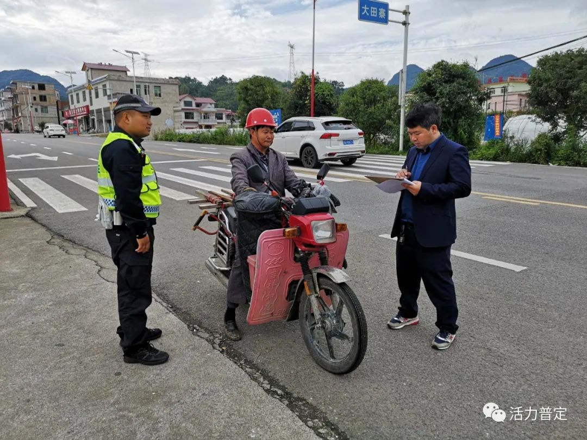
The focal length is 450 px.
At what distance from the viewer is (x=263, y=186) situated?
346 cm

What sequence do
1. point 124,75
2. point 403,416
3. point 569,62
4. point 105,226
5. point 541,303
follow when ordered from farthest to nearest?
point 124,75 > point 569,62 > point 541,303 > point 105,226 > point 403,416

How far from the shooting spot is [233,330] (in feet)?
11.3

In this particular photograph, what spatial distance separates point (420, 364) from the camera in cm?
302

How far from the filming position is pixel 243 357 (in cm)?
313

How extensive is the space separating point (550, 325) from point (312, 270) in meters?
2.04

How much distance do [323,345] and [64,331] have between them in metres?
2.06

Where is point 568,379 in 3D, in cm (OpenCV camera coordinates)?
(170, 99, 278)

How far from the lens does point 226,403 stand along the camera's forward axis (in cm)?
260

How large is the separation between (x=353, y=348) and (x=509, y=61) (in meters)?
30.6

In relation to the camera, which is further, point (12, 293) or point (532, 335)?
point (12, 293)

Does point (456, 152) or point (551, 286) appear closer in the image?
point (456, 152)

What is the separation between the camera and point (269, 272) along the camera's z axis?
3033 millimetres

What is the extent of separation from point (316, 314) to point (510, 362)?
135 cm

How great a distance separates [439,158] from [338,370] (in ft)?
5.11

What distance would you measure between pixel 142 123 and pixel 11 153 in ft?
81.9

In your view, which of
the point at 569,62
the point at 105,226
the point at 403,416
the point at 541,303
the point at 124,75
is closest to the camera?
the point at 403,416

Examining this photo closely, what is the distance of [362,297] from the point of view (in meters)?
4.16

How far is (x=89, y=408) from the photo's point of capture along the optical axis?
258cm

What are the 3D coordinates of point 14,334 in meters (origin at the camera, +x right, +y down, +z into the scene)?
(-2.16, 0.89, 3.49)

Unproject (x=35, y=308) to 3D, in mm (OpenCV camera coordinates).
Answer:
(-2279, 784, 3973)

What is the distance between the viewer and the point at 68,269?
5.05m

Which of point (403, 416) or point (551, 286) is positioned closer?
point (403, 416)
